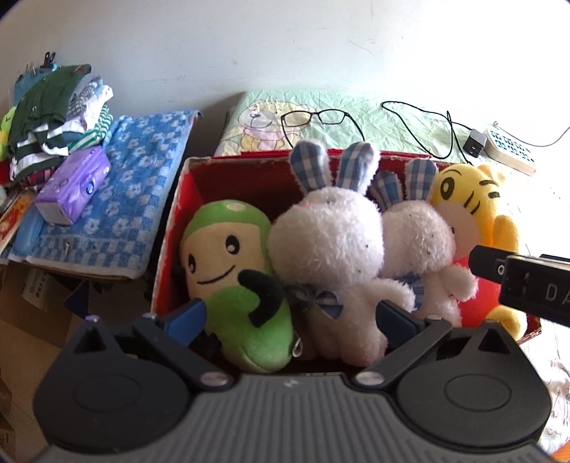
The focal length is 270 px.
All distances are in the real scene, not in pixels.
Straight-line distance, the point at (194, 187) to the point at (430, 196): 8 inches.
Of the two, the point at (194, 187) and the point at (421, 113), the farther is the point at (421, 113).
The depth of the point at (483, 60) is 16 inches.
